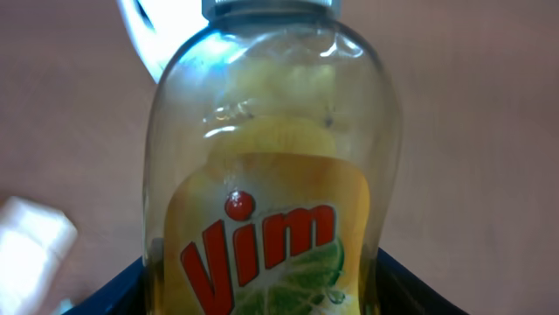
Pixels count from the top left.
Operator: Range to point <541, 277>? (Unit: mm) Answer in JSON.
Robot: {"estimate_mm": 283}
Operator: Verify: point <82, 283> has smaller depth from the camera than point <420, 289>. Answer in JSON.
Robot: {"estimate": false}
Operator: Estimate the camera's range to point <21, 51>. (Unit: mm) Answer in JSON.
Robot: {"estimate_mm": 253}
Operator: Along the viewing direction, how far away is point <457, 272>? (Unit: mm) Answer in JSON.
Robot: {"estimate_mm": 275}
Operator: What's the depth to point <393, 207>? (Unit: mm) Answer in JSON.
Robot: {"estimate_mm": 274}
